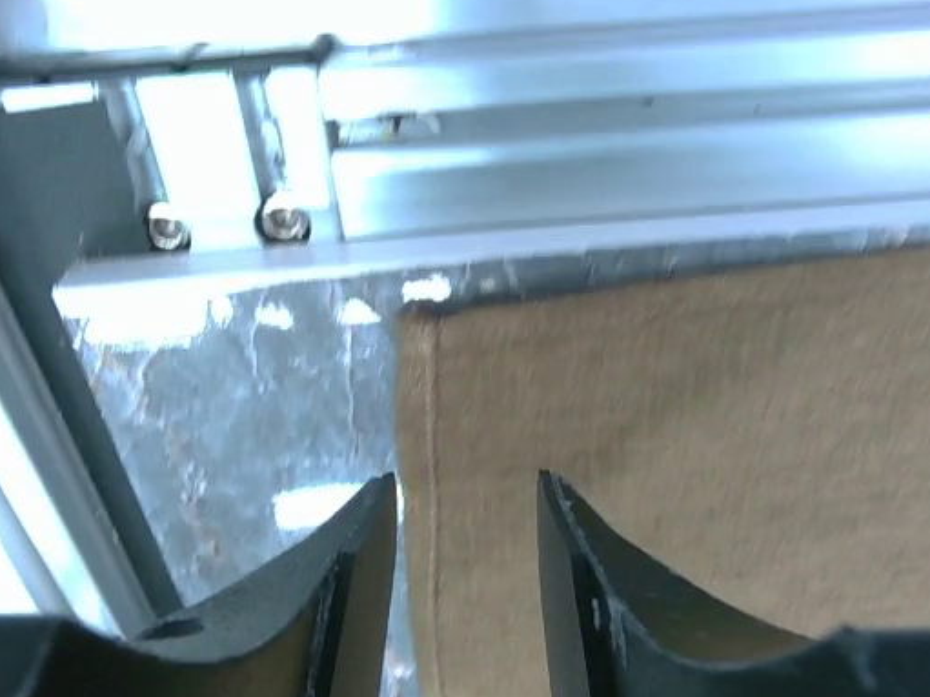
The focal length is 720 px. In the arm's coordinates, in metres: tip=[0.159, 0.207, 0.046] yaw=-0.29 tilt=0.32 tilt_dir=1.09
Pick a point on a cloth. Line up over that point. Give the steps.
Cloth: pixel (816, 434)
Going straight down, the gripper lands at: (456, 375)
Error right in the picture ≈ 0.101 m
Error up in the picture ≈ -0.023 m
Picture right, in the arm's axes = (cos(yaw), sin(yaw)) = (cos(-0.29), sin(-0.29)) = (0.958, -0.286)
Picture up, in the arm's axes = (-sin(yaw), cos(yaw)) = (0.286, 0.958)
Move = error right * picture right + error up * picture up = 0.101 * (0.958, -0.286) + (-0.023) * (0.286, 0.958) = (0.090, -0.051) m
Target = tip + move = (0.159, 0.207) + (0.090, -0.051) = (0.249, 0.156) m
Length of the move = sqrt(0.090^2 + (-0.051)^2) = 0.103 m
Lined up already (within 0.02 m)? 0.103 >= 0.02, so no
